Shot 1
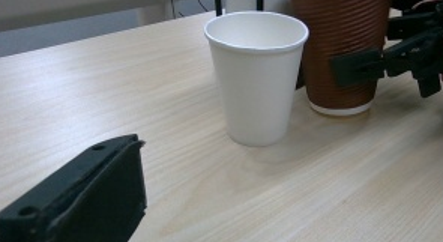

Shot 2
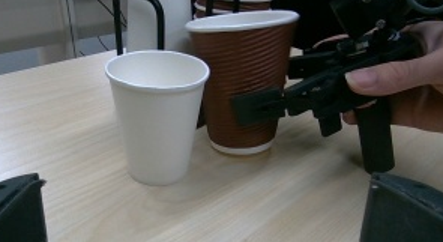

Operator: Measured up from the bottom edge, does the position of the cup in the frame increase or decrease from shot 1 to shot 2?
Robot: Decrease.
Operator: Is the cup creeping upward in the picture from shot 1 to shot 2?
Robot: No.
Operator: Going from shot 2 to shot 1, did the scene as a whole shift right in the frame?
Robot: Yes.
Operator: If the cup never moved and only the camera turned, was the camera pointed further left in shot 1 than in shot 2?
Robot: Yes.
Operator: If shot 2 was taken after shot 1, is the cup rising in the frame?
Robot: No.
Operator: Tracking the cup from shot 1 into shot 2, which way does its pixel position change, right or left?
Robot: Left.
